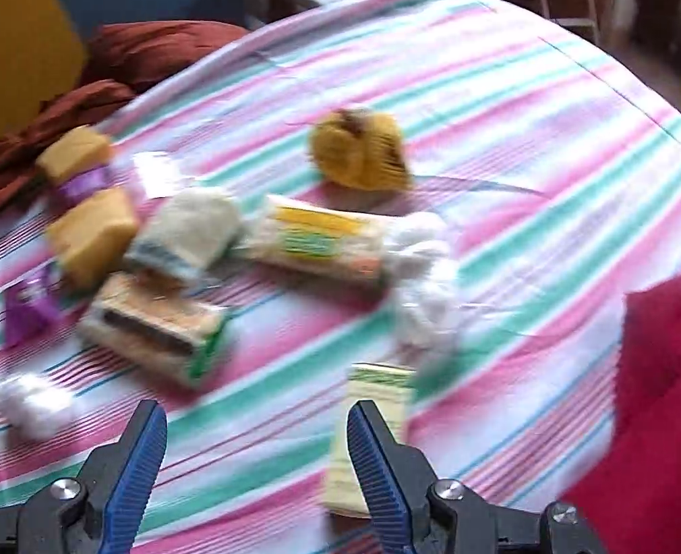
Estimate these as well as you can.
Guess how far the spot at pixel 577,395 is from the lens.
21.0 cm.
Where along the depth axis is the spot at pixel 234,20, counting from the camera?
82.8 cm.
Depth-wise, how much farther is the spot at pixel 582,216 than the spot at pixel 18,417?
9.2 cm.
